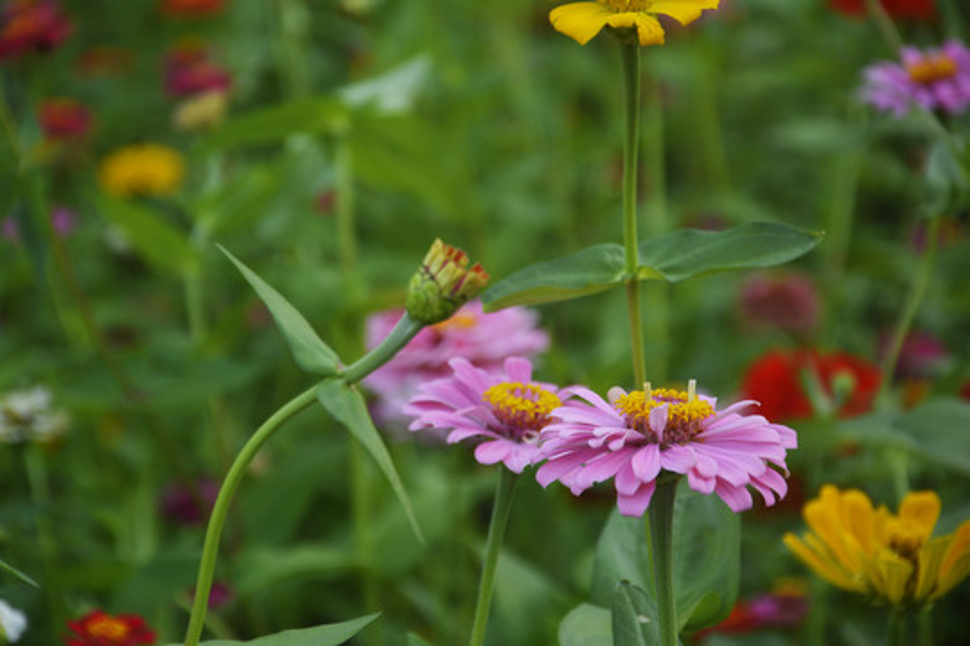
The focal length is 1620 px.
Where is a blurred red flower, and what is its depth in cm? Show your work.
Pixel: (791, 388)
Edge pixels: (742, 384), (879, 381)
Span in pixels = sqrt((879 - 742)^2 + (384 - 381)^2) = 137 px
Physical span ≈ 6.0 cm
Depth = focal length * physical span / span in pixels = 1620 * 6.0 / 137 = 70.9 cm
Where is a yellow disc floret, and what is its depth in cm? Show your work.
Pixel: (676, 413)
Edge pixels: (613, 404), (714, 413)
Span in pixels = sqrt((714 - 613)^2 + (413 - 404)^2) = 101 px
Physical span ≈ 2.4 cm
Depth = focal length * physical span / span in pixels = 1620 * 2.4 / 101 = 38.5 cm
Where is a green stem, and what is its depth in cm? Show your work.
Pixel: (631, 200)
Edge pixels: (627, 42), (638, 383)
Span in pixels = sqrt((638 - 627)^2 + (383 - 42)^2) = 341 px
Physical span ≈ 8.7 cm
Depth = focal length * physical span / span in pixels = 1620 * 8.7 / 341 = 41.3 cm
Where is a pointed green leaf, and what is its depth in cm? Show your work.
Pixel: (723, 250)
Edge pixels: (640, 261), (821, 237)
Span in pixels = sqrt((821 - 640)^2 + (261 - 237)^2) = 183 px
Physical span ≈ 4.7 cm
Depth = focal length * physical span / span in pixels = 1620 * 4.7 / 183 = 41.6 cm
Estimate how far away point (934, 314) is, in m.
0.840
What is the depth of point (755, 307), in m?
0.872
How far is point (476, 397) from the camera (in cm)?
43.2
